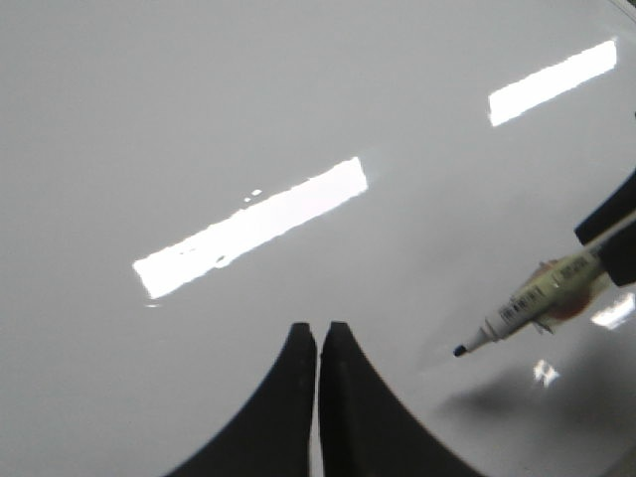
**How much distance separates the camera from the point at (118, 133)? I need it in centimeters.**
That's 34.5 cm.

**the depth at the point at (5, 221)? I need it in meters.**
Looks like 0.302 m.

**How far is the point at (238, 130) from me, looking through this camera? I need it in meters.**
Around 0.365 m.

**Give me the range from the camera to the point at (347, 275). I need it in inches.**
Estimated at 12.7 in.

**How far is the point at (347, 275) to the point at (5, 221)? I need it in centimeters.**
Estimated: 21.4 cm.

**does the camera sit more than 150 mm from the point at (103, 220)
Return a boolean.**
true

